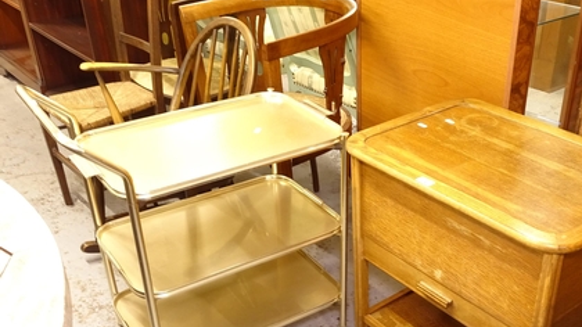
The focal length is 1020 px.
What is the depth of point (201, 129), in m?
2.125
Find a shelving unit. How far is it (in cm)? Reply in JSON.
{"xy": [216, 232], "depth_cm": 228.1}
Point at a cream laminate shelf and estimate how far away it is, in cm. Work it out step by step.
Pixel: (219, 234)
Endpoints: (111, 259), (330, 209)
Span in pixels = √((330 - 111)² + (259 - 209)²) = 225 px
Real span ≈ 50.1 cm
Depth = focal length × real span / span in pixels = 1020 × 50.1 / 225 = 227.1 cm
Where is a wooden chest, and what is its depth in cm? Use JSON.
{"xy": [503, 252], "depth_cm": 187.7}
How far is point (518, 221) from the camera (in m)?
1.825
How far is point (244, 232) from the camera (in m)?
2.279
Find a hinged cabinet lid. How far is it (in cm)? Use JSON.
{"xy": [516, 172], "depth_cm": 197.0}
